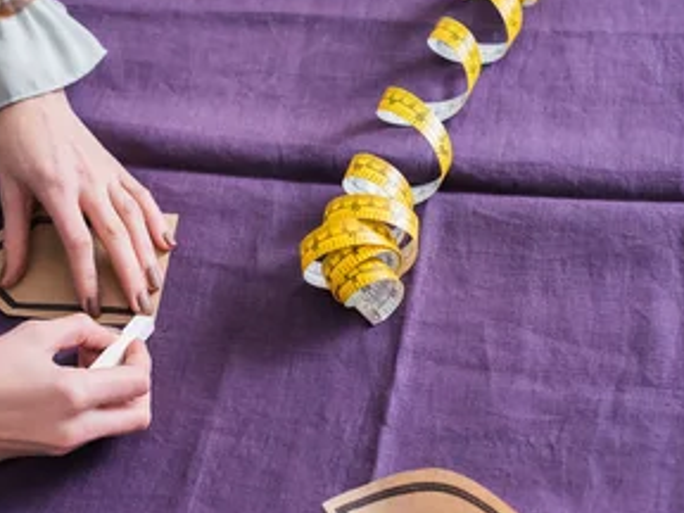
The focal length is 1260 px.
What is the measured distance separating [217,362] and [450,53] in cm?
33

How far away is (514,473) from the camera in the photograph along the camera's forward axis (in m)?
0.81

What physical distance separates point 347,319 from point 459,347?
0.26ft

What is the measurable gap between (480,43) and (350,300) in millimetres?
282

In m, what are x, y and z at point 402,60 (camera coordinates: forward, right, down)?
(1.05, 0.05, -0.16)

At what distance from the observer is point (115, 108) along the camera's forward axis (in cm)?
104

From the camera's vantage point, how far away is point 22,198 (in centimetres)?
94

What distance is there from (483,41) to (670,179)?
7.8 inches

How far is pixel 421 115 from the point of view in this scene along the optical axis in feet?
3.22

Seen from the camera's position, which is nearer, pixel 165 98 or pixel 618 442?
pixel 618 442

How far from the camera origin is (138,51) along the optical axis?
108 cm

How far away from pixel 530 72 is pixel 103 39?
368 millimetres

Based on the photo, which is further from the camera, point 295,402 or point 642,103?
point 642,103

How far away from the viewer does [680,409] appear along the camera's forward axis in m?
0.83

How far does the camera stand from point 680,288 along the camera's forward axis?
0.89m

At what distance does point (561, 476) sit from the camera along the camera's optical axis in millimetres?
811

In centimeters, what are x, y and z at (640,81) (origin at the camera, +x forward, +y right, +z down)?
(102, 23, -14)

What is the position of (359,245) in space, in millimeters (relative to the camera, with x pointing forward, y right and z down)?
(885, 12, -7)

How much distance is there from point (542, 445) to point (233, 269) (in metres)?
0.26

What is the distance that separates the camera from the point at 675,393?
0.84 m

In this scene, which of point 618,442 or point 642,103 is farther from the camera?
point 642,103
